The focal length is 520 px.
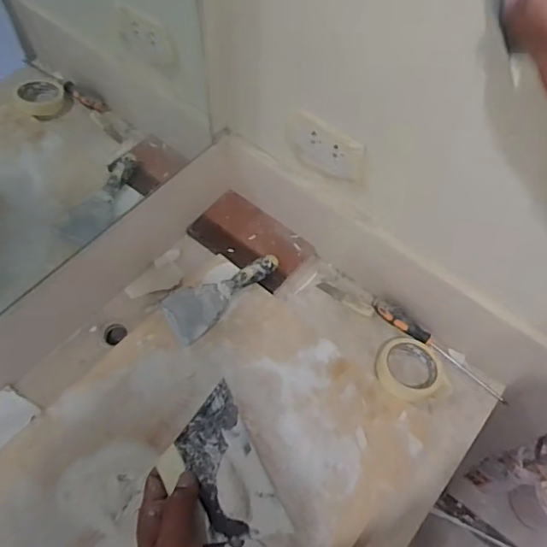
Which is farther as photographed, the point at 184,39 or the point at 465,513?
the point at 465,513

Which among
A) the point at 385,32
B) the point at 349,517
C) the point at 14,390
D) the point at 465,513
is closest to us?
the point at 385,32

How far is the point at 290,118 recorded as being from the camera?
0.742 m

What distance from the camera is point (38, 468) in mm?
702

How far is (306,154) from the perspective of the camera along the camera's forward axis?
0.769 metres

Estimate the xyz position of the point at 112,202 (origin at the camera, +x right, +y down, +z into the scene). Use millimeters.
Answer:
(-285, -126, 919)

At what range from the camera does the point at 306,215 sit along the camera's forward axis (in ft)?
2.878

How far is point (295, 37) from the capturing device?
646 millimetres

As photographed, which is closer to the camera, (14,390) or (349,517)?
(349,517)

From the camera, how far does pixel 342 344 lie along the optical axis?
833mm

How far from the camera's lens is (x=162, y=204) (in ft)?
2.725

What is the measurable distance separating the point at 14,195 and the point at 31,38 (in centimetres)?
42.6

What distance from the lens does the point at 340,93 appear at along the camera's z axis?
2.184ft

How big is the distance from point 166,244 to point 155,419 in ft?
0.963

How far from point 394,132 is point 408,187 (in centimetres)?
8.1

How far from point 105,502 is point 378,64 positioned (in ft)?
2.093

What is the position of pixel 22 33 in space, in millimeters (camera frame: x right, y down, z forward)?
(-539, -515, 1116)

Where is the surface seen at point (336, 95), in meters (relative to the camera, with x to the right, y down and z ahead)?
(0.081, -0.230, 0.670)

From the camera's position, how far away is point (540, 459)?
1.299 metres

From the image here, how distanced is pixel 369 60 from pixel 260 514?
502mm

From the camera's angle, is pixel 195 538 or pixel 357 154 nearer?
pixel 195 538

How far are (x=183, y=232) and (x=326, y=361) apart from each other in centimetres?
33.1

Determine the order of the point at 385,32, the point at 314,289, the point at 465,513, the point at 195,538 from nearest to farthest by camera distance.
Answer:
1. the point at 195,538
2. the point at 385,32
3. the point at 314,289
4. the point at 465,513
